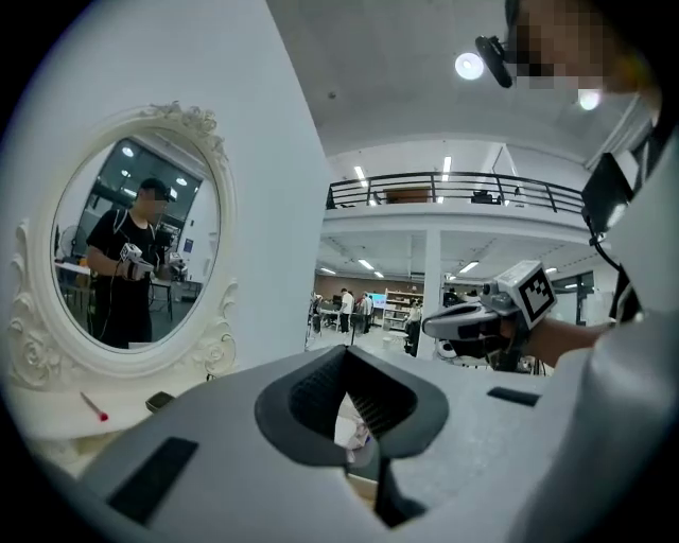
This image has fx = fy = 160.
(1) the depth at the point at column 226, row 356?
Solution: approximately 0.41 m
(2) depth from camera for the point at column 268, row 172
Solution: approximately 0.55 m
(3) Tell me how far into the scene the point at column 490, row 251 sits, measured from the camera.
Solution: approximately 2.77 m
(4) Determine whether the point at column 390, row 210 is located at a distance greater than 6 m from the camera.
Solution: no
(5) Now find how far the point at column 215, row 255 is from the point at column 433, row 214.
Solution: approximately 2.84 m
